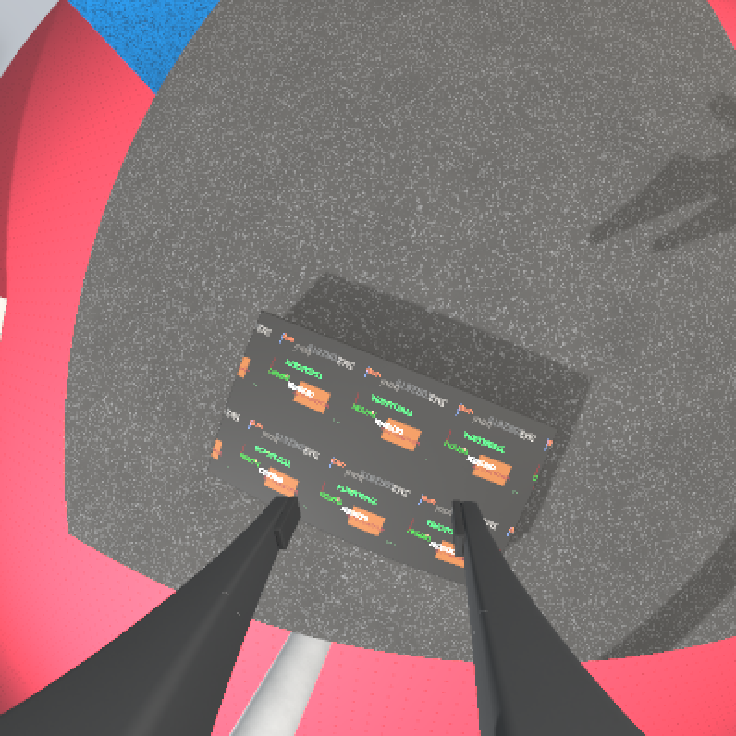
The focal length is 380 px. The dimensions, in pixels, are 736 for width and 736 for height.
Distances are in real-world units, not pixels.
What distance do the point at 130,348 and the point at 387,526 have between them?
259mm

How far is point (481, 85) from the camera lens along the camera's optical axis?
256mm

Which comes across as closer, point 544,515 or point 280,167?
point 544,515

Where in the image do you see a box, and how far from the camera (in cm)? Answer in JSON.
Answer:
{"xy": [374, 446], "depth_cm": 21.6}

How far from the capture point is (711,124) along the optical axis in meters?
0.22

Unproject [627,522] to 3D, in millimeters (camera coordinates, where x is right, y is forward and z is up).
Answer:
(189, 216, -114)

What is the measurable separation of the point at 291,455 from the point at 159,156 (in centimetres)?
32.3

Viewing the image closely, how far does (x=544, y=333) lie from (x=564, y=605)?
0.21 metres

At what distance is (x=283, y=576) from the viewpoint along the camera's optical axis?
25.5cm

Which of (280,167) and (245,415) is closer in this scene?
(245,415)

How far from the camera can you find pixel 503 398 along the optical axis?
23.8cm

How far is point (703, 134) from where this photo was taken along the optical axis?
21.8 cm

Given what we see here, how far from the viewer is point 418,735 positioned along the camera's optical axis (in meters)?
0.78

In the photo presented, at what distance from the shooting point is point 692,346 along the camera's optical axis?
0.706ft

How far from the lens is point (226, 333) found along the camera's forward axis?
27.4 cm

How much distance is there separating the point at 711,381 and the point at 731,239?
139 millimetres

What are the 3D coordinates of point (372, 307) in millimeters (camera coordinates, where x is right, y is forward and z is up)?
(3, 257, 41)

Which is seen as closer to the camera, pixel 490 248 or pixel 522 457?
pixel 522 457
